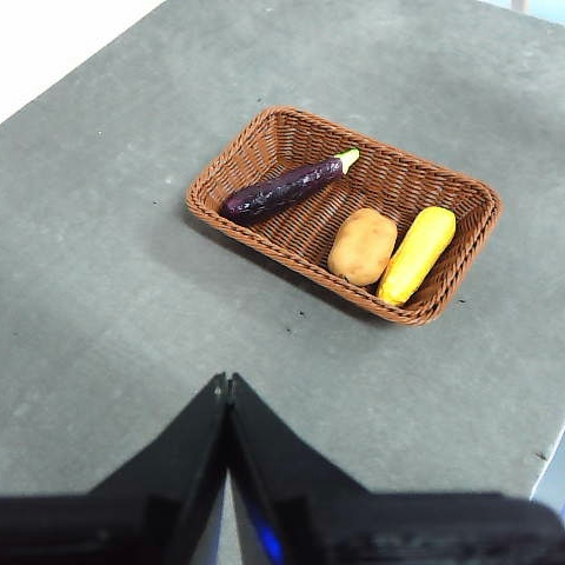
**How wide must the gripper open to fit around the potato @ [365, 240]?**
I'd estimate 6.1 centimeters.

**The purple eggplant width?**
That'd be about 3.5 centimeters.

**What does the yellow corn cob measure across?**
Just about 3.7 centimeters.

**In the real world which is larger: the basket or the purple eggplant?**
I think the basket.

